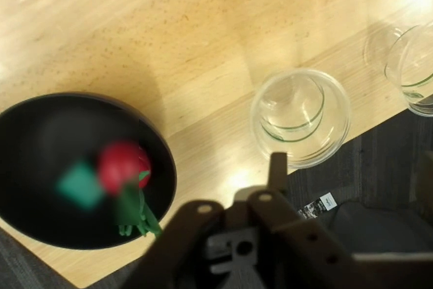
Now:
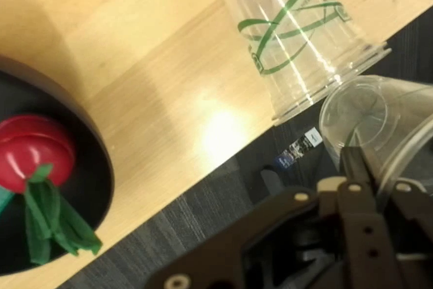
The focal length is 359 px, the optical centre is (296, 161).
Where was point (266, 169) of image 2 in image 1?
hidden
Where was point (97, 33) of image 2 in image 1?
[183, 97]
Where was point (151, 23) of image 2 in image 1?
[218, 94]
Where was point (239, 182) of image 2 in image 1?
hidden
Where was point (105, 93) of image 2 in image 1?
[178, 135]
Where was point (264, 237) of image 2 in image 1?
on the gripper
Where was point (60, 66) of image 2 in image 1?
[155, 115]
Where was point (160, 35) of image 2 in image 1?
[222, 102]
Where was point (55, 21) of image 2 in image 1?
[160, 87]
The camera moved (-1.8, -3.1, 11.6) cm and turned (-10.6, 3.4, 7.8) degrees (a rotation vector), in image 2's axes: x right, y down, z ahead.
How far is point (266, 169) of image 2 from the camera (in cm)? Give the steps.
Same point in image 1: hidden, so can't triangulate
Depth ≈ 139.3 cm
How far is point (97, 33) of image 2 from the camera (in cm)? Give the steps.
Same point in image 1: (183, 97)
Lens distortion: small
Without the rotation = (183, 97) rotated by (10.6, -3.4, -7.8) degrees = (140, 42)
Disparity in x = 140 - 97 = 43 px
Pixels from centre = 140 - 296 = -156 px
Depth = (focal length * move right - pixels from centre * move ahead) / disparity = (359 * (-1.8) - (-156) * 11.6) / 43 = (-646.2 - (-1809.6)) / 43 = 1163.4 / 43 = 27.1 cm
